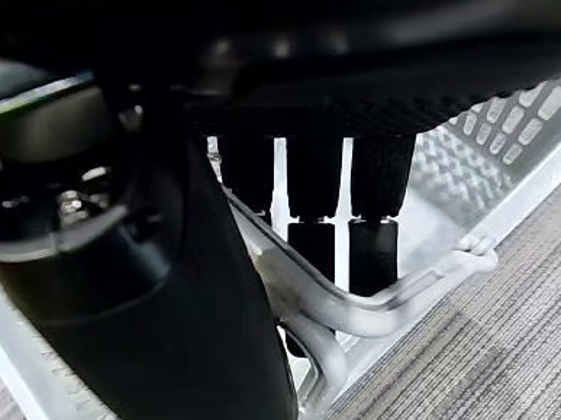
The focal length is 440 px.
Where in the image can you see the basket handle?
[402,297]

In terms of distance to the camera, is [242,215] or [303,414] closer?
[242,215]

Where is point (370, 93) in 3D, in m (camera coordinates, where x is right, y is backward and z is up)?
(0.013, -0.069, 0.017)

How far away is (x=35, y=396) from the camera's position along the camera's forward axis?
0.255m

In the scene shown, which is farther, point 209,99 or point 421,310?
point 421,310

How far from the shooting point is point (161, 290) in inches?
1.97

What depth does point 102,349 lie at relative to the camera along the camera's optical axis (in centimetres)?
5.1

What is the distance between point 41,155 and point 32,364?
0.911 feet

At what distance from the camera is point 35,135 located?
56 mm

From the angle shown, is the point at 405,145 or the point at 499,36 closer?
the point at 499,36

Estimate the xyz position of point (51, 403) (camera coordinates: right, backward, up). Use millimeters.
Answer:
(-142, -258, -120)

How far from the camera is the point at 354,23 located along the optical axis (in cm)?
5.5

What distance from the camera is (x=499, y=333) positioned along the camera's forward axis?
21.66 inches

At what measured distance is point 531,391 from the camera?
51.5 cm

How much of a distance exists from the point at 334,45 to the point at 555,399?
61.4 centimetres

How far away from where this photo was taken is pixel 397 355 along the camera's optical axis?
559mm
